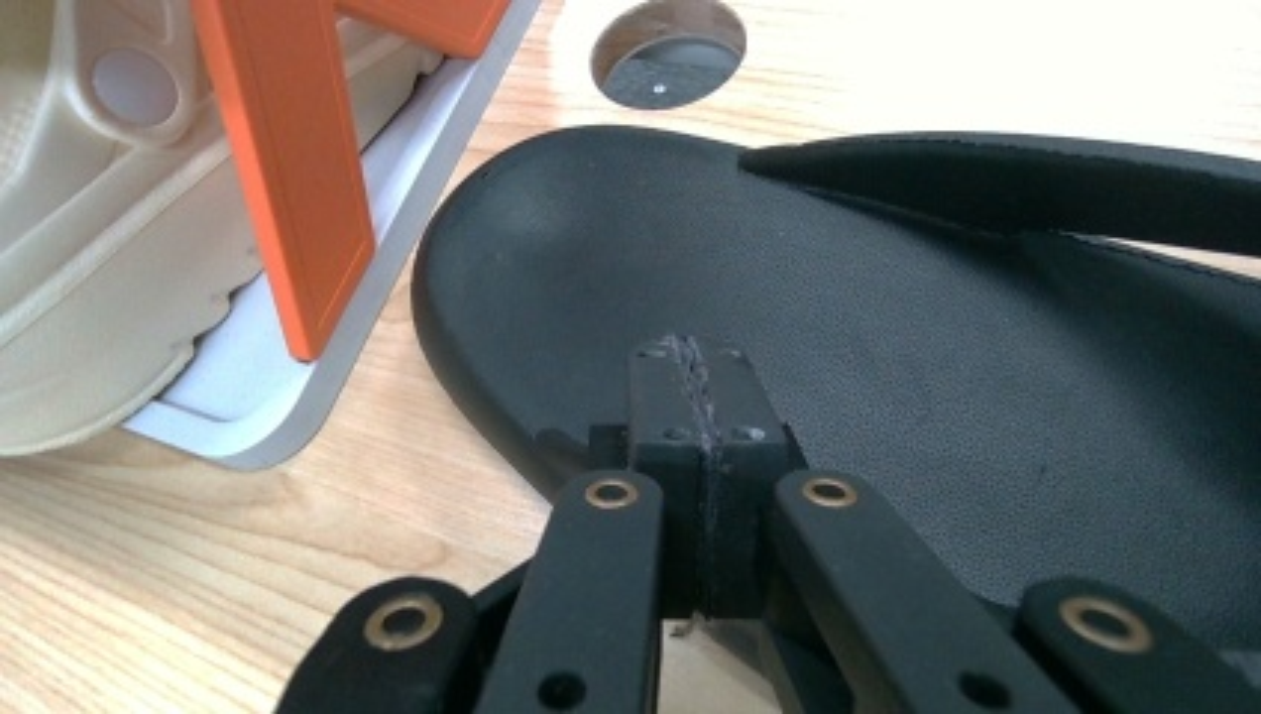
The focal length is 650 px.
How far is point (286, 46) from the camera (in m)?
0.14
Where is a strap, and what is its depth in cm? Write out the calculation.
Pixel: (991, 182)
Edges: (998, 231), (1007, 133)
Span in pixels = √((1007 - 998)² + (231 - 133)²) = 98 px
Physical span ≈ 2.0 cm
Distance = focal length · physical span / span in pixels = 650 · 2.0 / 98 = 13.3 cm
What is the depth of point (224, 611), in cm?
15.9
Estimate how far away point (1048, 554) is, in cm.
9.7
